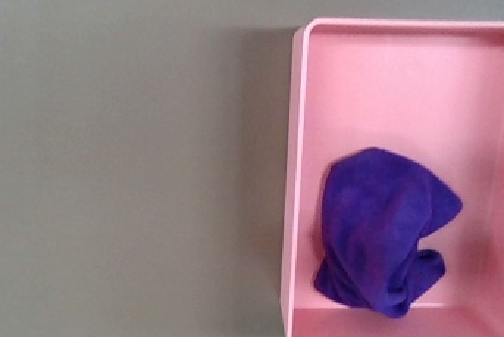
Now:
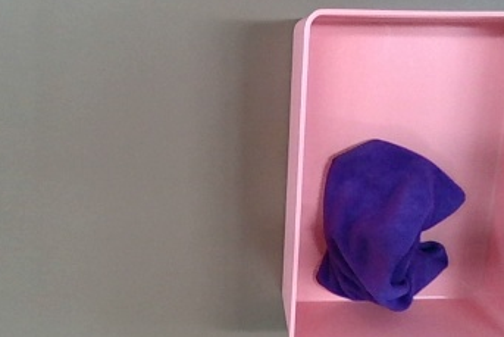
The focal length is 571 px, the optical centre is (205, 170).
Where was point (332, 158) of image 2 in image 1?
[331, 165]
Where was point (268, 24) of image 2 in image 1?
[268, 32]
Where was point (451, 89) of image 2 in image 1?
[449, 97]
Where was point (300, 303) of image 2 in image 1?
[297, 310]
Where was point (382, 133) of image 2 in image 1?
[381, 141]
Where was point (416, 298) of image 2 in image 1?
[413, 305]
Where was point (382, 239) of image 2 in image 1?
[380, 246]
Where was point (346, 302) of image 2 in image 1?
[343, 309]
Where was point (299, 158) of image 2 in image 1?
[297, 165]
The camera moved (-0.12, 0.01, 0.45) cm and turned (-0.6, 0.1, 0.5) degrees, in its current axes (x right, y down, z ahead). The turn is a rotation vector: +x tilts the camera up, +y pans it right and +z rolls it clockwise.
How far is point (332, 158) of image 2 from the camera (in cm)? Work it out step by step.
In image 1: (331, 165)
Lens distortion: small
Without the rotation = (331, 165) rotated by (0.6, -0.1, -0.5) degrees = (330, 158)
Shift in x = 330 - 332 = -2 px, too small to triangulate
Depth ~ 58.9 cm
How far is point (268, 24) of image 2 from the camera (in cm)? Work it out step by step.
In image 1: (268, 32)
Lens distortion: small
Without the rotation = (268, 32) rotated by (0.6, -0.1, -0.5) degrees = (266, 25)
Shift in x = 266 - 268 = -2 px, too small to triangulate
Depth ~ 54.8 cm
